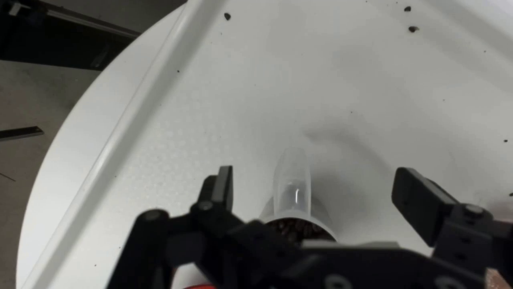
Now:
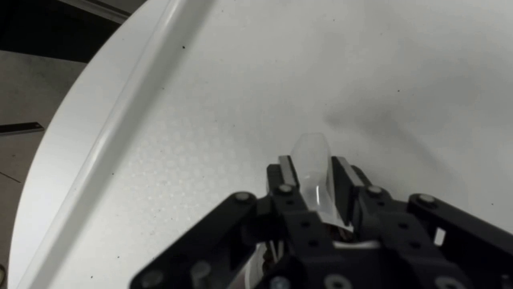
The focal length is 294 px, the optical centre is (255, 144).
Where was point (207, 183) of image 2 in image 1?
[197, 185]
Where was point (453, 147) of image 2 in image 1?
[394, 158]
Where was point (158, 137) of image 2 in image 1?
[155, 145]
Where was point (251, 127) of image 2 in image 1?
[235, 138]
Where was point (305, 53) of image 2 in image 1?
[279, 79]
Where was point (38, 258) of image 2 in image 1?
[48, 249]
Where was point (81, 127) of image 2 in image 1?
[88, 135]
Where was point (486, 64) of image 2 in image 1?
[419, 93]
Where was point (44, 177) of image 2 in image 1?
[53, 178]
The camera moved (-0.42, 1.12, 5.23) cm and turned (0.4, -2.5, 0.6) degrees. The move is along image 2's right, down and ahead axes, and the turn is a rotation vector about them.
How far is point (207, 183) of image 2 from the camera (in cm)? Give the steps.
In image 1: (197, 185)
Lens distortion: small
With the camera's turn undone = (197, 185) rotated by (-0.4, 2.5, -0.6) degrees = (211, 187)
Parallax in x = 211 - 207 = 4 px, too small to triangulate
Estimated depth ~ 26.6 cm
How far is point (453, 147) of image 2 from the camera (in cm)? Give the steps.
In image 1: (394, 158)
Lens distortion: small
With the camera's turn undone = (394, 158) rotated by (-0.4, 2.5, -0.6) degrees = (410, 159)
Parallax in x = 410 - 453 = -43 px
Pixels from centre = 410 - 255 = 155 px
Depth = (focal length * move right - pixels from centre * move ahead) / parallax = (294 * (-0.42) - 155 * 5.23) / (-43) = (-123.48 - 810.65) / (-43) = -934.13 / (-43) = 21.7 cm
